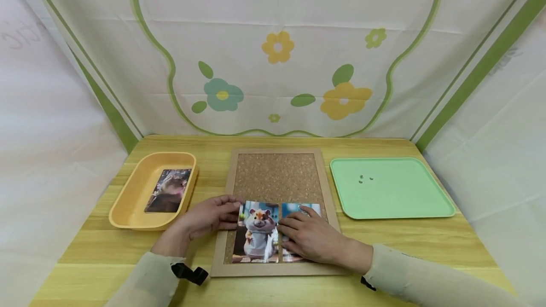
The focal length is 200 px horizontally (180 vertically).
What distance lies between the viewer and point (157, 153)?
0.60 m

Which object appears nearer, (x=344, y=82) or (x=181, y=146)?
(x=344, y=82)

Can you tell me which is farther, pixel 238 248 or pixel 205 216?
pixel 238 248

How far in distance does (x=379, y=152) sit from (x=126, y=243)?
2.612 feet

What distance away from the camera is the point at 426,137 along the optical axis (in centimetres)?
68.3

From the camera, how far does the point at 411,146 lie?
0.72m

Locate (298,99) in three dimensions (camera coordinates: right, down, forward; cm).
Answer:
(7.9, -19.0, 62.0)

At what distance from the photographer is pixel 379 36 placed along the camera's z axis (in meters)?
0.48

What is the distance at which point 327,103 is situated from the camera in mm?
631

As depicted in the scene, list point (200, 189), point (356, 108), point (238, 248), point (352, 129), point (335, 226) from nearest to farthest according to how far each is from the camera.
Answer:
point (238, 248)
point (335, 226)
point (200, 189)
point (356, 108)
point (352, 129)

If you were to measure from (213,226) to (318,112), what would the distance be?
48.7 cm

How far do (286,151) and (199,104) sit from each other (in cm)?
33.2

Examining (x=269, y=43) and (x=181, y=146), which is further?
(x=181, y=146)

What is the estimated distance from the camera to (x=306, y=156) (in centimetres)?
66.1

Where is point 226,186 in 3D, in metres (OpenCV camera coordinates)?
(-0.135, 0.106, 0.574)

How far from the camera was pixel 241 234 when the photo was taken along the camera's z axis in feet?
1.54

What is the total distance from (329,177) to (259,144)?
0.870 feet

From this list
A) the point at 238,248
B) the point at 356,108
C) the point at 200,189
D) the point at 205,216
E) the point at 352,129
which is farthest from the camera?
the point at 352,129

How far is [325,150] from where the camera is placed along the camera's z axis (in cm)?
69.1

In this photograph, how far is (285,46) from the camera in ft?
1.62

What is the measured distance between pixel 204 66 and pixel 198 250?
521 millimetres

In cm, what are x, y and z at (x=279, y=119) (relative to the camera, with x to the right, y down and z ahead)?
(2.0, -13.0, 68.1)

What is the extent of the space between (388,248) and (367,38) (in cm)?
52.3
